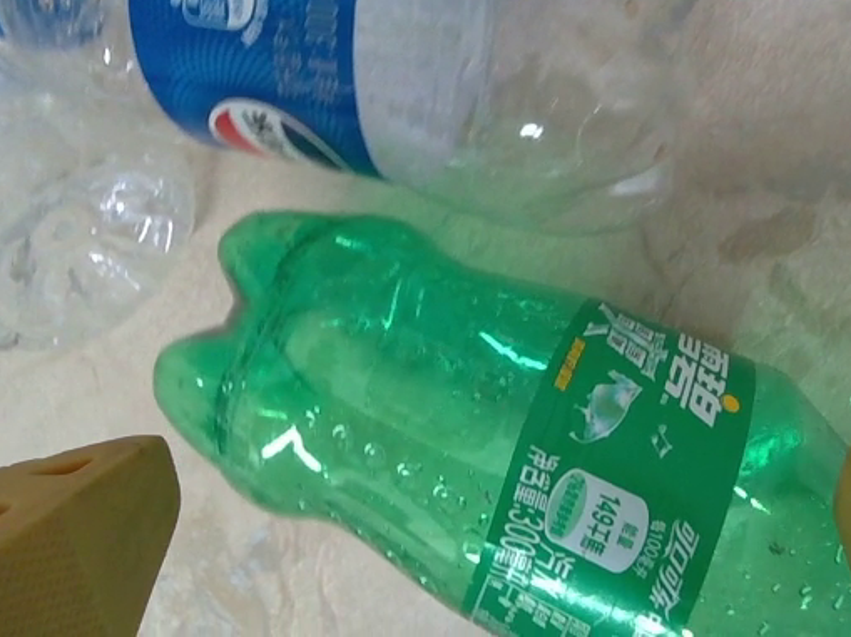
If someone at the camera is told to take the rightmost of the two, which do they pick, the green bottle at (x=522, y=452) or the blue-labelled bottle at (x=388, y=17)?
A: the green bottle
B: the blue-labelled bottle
A
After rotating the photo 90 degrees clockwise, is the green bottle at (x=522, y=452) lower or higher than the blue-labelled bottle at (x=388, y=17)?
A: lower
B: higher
A
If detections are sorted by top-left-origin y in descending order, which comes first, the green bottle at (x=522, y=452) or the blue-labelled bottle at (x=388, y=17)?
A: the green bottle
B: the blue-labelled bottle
A
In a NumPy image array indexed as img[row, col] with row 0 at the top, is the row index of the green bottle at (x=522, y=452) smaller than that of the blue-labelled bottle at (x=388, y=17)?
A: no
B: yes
A
